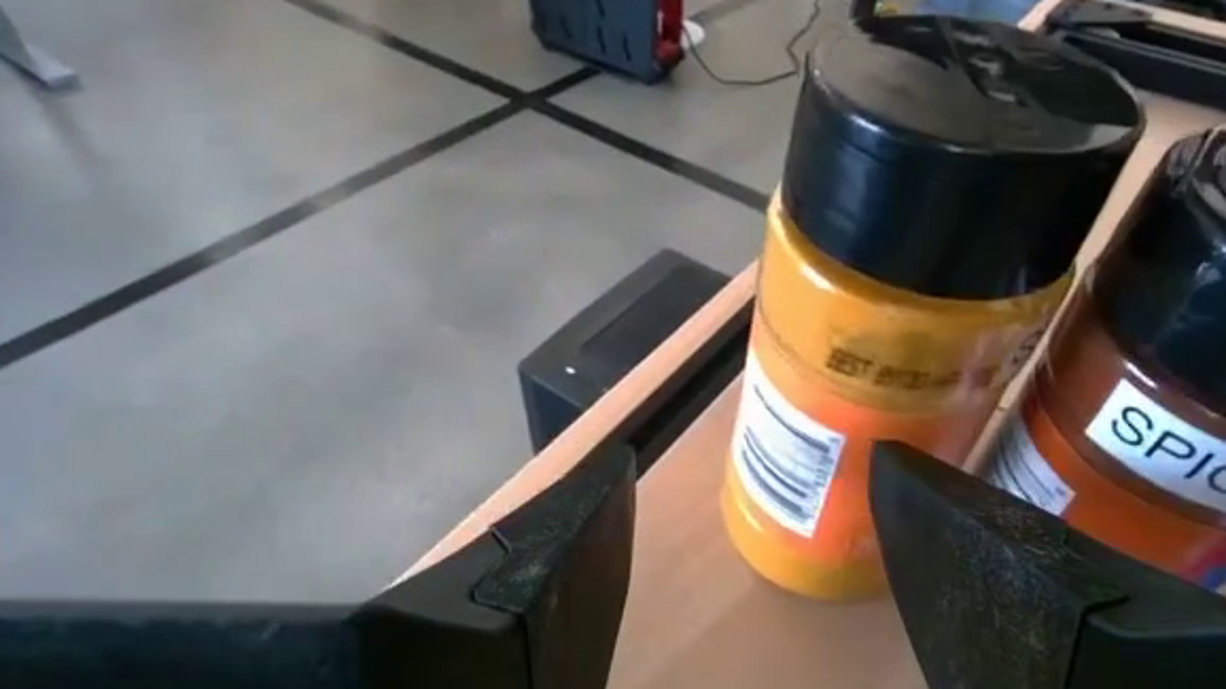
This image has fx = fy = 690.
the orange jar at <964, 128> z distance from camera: 83 millimetres
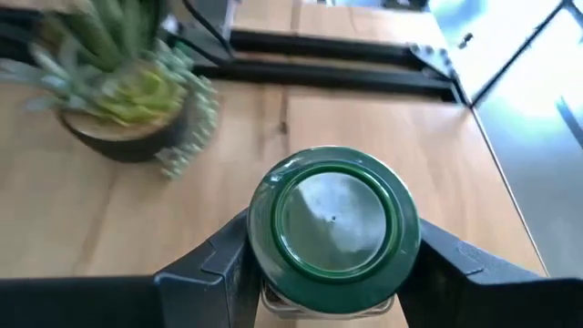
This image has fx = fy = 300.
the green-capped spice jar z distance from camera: 74 millimetres
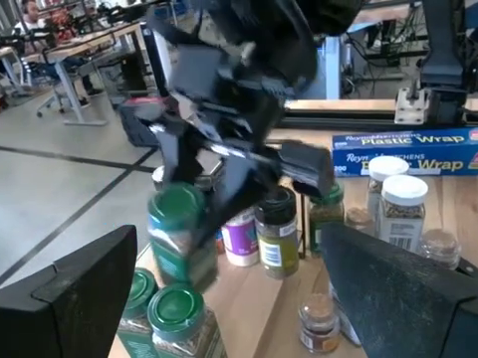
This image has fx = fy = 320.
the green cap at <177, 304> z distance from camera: 247 millimetres
